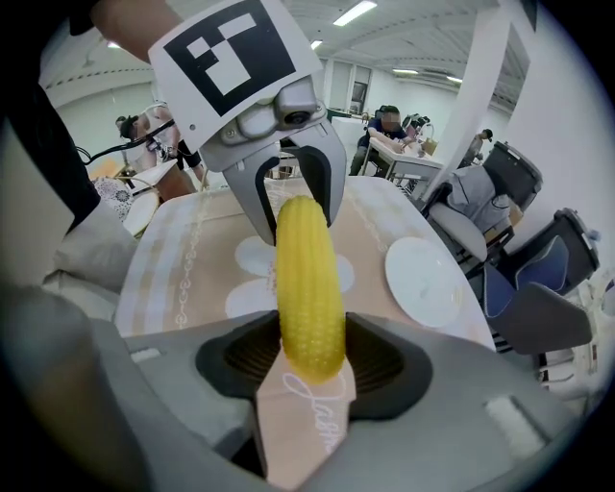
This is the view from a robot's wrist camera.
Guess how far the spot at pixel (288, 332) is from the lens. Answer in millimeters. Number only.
94

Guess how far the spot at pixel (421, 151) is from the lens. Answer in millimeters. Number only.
1150

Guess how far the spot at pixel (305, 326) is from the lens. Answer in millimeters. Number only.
93

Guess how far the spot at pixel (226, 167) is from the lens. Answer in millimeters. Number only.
97

